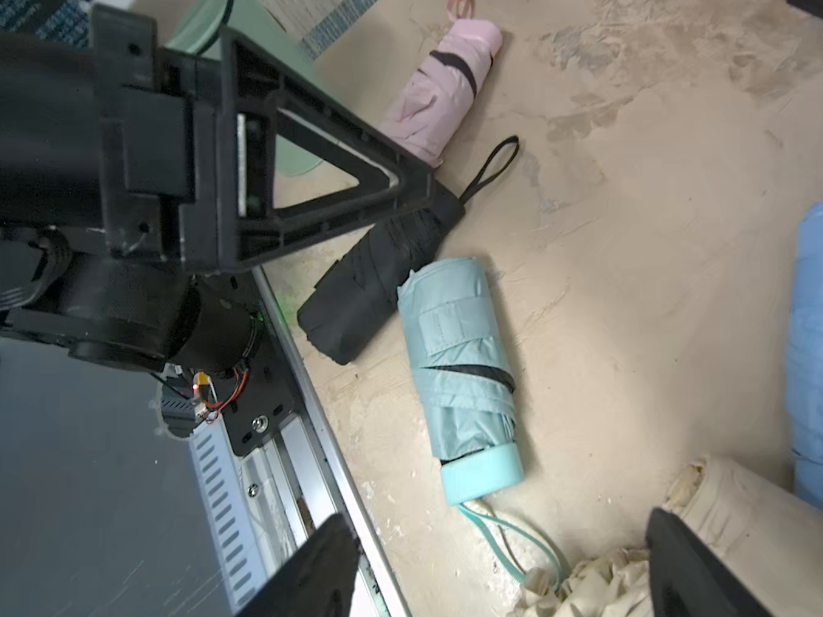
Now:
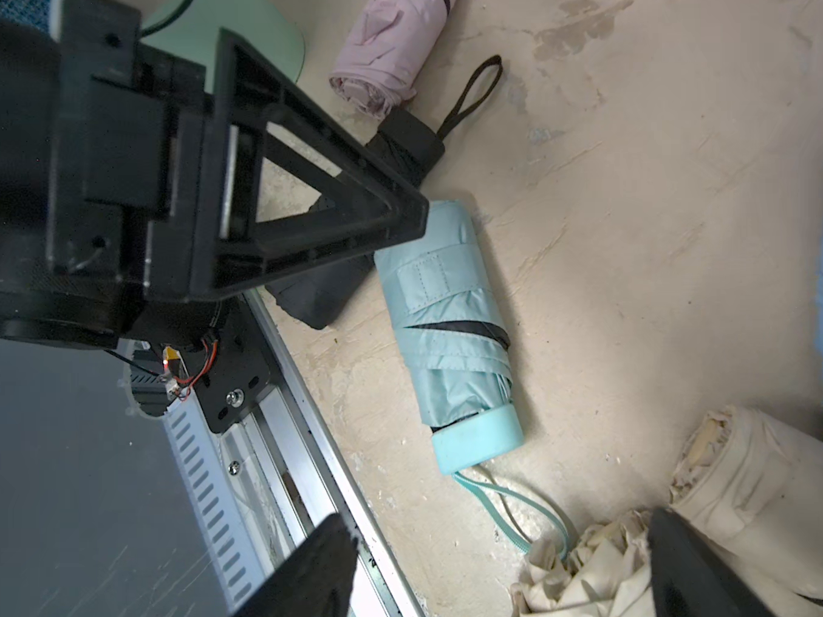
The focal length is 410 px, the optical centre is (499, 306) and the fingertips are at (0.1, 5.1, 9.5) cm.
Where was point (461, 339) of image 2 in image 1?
[472, 381]
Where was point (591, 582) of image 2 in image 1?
[579, 606]
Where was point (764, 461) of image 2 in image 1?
[732, 503]
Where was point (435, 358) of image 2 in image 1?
[447, 397]
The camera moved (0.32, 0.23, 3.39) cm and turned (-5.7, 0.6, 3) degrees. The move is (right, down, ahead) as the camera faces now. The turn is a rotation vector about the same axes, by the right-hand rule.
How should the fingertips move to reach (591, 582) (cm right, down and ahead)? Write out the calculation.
In image 1: (579, 606)
Lens distortion: small, but non-square pixels can throw off triangulation
Estimated depth: about 17.4 cm
Right of the camera: about 3.9 cm
Down from the camera: about 10.9 cm
Offset = (right, down, depth) - fingertips = (3.9, 10.9, 17.4) - (0.1, 5.1, 9.5) = (3.8, 5.8, 7.9) cm
Between the fingers? no
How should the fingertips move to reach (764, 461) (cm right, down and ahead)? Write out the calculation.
In image 1: (732, 503)
Lens distortion: small
With the camera's turn undone = (732, 503) rotated by (5.7, -0.6, -3) degrees = (726, 442)
Shift in x = 726 - 764 = -38 px
Pixels from centre = 726 - 499 = 227 px
Depth = (focal length * move right - pixels from centre * move ahead) / shift = (410 * 0.32 - 227 * 3.39) / (-38) = (131.2 - 769.53) / (-38) = -638.33 / (-38) = 16.8 cm
Right of the camera: about 10.9 cm
Down from the camera: about 5.9 cm
Offset = (right, down, depth) - fingertips = (10.9, 5.9, 16.8) - (0.1, 5.1, 9.5) = (10.8, 0.8, 7.3) cm
Between the fingers? no
